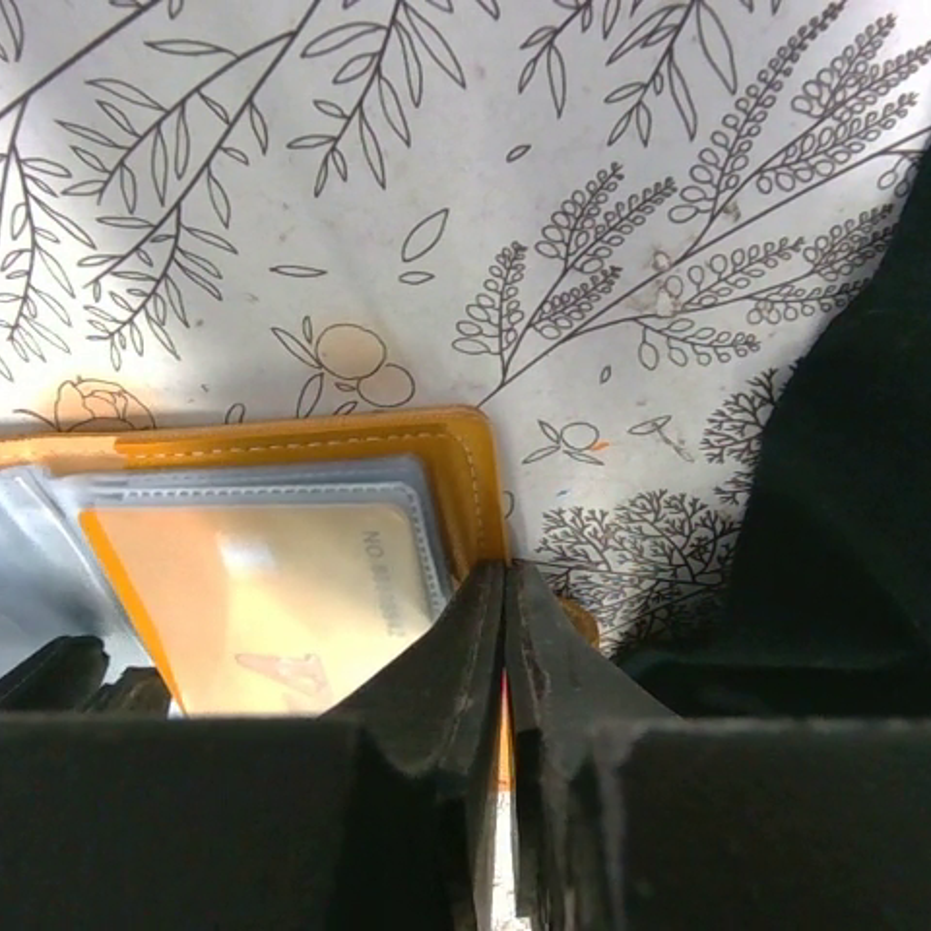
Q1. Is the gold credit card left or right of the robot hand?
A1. left

